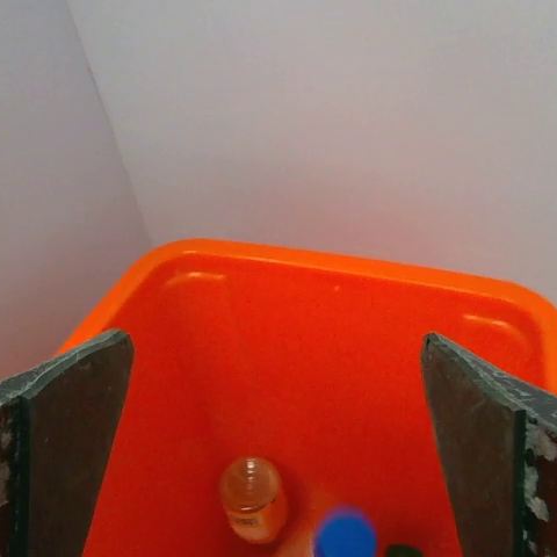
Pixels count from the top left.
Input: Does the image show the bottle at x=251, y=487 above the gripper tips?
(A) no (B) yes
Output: A
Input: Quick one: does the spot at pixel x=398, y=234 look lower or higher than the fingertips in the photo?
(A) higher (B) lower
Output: A
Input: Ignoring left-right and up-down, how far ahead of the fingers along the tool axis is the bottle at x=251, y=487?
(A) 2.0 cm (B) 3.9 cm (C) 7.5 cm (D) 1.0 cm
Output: C
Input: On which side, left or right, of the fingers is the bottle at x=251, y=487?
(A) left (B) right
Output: A
